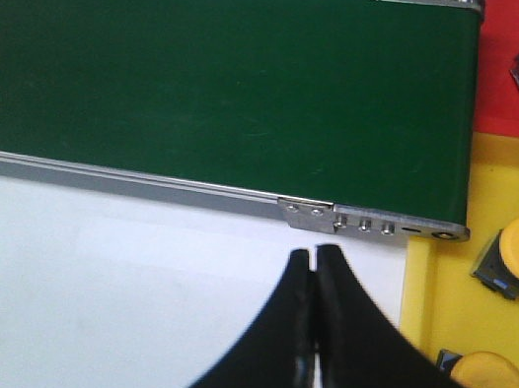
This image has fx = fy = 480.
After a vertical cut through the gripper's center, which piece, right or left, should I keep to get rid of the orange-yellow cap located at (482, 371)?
left

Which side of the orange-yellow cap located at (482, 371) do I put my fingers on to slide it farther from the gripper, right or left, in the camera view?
left

